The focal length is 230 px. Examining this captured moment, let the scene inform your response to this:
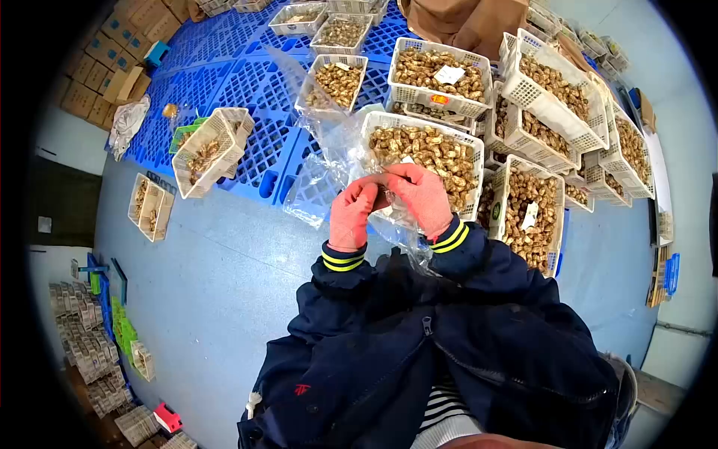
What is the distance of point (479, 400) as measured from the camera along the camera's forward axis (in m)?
0.136

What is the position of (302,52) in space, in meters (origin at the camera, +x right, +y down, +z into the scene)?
(-0.548, -1.283, 1.300)

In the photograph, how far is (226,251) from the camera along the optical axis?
1.339 meters

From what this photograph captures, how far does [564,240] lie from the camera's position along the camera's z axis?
1.283 m

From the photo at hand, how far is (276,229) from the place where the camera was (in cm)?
134.9

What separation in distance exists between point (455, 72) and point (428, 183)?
0.806m

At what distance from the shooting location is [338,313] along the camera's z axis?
32.7 cm

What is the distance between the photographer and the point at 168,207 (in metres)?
1.305

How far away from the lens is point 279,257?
133.9cm

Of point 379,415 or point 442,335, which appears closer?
point 379,415

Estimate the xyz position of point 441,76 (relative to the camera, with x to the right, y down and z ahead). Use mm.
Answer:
(280, -631, 808)

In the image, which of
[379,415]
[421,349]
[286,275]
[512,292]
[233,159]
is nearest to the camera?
[379,415]

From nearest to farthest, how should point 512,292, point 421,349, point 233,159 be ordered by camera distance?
point 421,349 → point 512,292 → point 233,159

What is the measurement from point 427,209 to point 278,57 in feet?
6.159

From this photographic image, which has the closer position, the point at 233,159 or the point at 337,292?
the point at 337,292

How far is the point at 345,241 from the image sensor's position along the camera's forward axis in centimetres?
33.0

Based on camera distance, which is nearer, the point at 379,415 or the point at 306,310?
the point at 379,415

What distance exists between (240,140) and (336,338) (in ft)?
4.621

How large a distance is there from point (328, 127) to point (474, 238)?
1136 millimetres

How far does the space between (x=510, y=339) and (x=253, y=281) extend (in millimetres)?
1494

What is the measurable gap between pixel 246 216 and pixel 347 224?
1309 millimetres

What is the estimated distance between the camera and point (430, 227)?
0.329 meters

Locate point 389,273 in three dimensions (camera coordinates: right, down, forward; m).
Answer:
(0.032, 0.119, 0.550)
